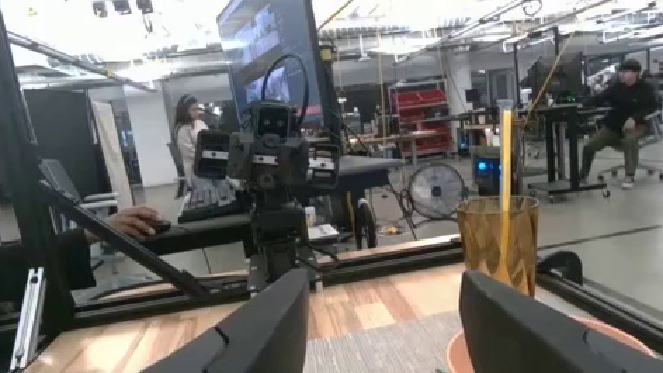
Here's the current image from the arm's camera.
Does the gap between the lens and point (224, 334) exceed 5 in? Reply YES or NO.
NO
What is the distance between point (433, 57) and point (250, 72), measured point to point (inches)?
roughly 168.2 in
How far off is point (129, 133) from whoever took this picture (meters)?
roughly 4.528 m
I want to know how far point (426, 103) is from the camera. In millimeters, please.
roughly 4758 mm
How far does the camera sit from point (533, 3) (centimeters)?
roughly 491.2 cm
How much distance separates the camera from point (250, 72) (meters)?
roughly 1.040 m
